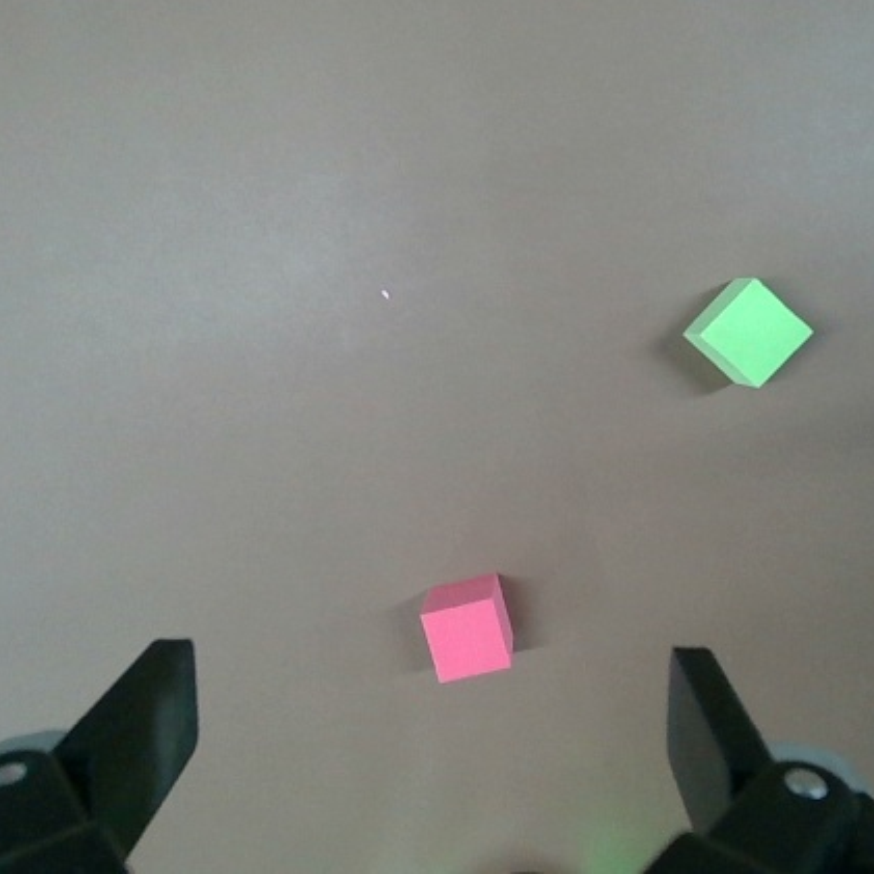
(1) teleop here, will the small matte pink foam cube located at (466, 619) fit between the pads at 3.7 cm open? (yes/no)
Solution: no
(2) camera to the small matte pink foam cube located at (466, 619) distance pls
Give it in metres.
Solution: It's 0.641 m away.
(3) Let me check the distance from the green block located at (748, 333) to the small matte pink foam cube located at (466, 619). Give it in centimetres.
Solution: It's about 31.2 cm.
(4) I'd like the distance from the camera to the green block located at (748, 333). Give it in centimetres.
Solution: Close to 59.7 cm.
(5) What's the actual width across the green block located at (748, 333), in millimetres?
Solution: About 68 mm across.
